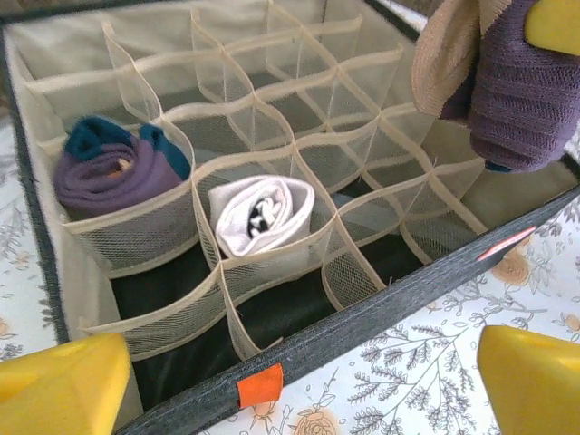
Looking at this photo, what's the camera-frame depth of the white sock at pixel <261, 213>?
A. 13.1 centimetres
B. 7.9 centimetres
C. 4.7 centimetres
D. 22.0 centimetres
D
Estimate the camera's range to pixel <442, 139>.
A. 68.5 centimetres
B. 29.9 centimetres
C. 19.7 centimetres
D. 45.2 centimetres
B
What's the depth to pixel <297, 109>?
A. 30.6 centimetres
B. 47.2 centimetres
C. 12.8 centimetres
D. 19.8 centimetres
A
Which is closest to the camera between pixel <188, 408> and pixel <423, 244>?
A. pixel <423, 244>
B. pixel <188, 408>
B
